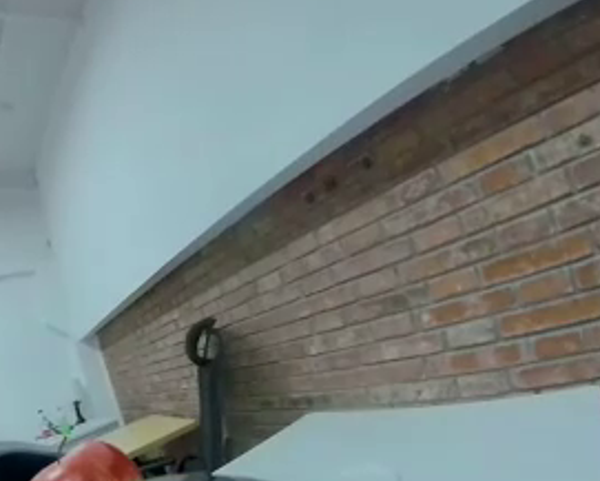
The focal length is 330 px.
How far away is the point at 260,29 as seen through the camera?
0.83m

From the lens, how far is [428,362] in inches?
29.57

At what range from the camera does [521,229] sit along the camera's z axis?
2.092ft

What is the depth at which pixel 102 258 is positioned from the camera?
1.55 metres

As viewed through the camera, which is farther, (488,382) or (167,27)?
(167,27)

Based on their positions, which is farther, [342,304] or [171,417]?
[171,417]

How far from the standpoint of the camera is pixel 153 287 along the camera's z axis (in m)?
1.49

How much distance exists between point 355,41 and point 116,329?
1963 mm

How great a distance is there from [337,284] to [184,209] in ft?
1.82

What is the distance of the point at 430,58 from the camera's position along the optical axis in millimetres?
600

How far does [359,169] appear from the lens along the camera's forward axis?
847mm

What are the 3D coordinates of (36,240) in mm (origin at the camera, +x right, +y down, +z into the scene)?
(-2041, -92, 2159)

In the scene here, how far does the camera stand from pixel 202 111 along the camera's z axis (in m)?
0.99

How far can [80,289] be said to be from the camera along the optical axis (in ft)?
6.08

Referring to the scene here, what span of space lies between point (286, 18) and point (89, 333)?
6.940 ft

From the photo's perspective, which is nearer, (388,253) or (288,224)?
(388,253)

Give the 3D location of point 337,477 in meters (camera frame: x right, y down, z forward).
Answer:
(0.088, 0.431, 0.531)

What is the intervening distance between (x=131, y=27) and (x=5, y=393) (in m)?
2.30

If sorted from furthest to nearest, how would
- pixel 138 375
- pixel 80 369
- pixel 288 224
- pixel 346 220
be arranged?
pixel 80 369 → pixel 138 375 → pixel 288 224 → pixel 346 220

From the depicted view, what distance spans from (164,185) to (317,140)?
2.081ft

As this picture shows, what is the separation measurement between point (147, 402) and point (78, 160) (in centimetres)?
149.1

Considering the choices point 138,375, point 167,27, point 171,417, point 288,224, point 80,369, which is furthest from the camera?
point 80,369

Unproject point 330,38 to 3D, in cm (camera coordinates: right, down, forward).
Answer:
(7.8, -43.7, 71.6)
